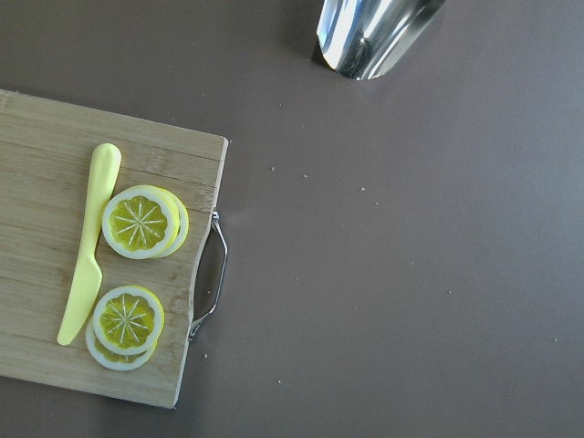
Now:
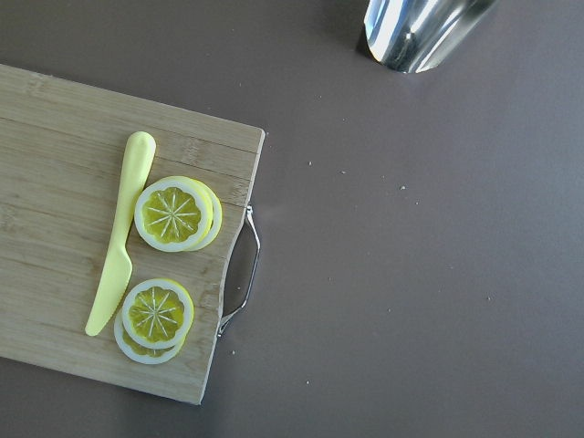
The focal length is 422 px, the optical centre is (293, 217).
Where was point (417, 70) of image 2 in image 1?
[370, 77]
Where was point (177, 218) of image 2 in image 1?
[144, 226]
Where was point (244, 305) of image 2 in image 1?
[213, 308]
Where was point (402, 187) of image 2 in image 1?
[362, 188]
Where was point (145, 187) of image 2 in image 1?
[112, 197]
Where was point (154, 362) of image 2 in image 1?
[127, 368]
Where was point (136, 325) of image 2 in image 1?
[107, 332]
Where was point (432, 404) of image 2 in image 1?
[400, 397]
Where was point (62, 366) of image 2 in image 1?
[35, 376]
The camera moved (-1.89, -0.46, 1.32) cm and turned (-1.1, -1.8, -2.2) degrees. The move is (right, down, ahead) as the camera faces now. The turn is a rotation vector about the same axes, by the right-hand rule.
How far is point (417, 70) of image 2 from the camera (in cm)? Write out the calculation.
Match in image 1: (370, 77)
Lens distortion: small
Corrected for the turn = (370, 77) rotated by (1.1, 1.8, 2.2) degrees = (390, 70)
Parallax in x = 390 − 417 = -27 px
Pixels from centre = 390 − 293 = 97 px
Depth = (focal length × move right − pixels from centre × move ahead) ÷ parallax = (422 × (-1.89) − 97 × 1.32) ÷ (-27) = (-797.58 − 128.04) ÷ (-27) = -925.62 ÷ (-27) = 34.3 cm
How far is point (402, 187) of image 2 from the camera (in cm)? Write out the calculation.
Match in image 1: (362, 188)
Lens distortion: small
Corrected for the turn = (362, 188) rotated by (1.1, 1.8, 2.2) degrees = (377, 183)
Parallax in x = 377 − 402 = -25 px
Pixels from centre = 377 − 293 = 84 px
Depth = (focal length × move right − pixels from centre × move ahead) ÷ parallax = (422 × (-1.89) − 84 × 1.32) ÷ (-25) = (-797.58 − 110.88) ÷ (-25) = -908.46 ÷ (-25) = 36.3 cm
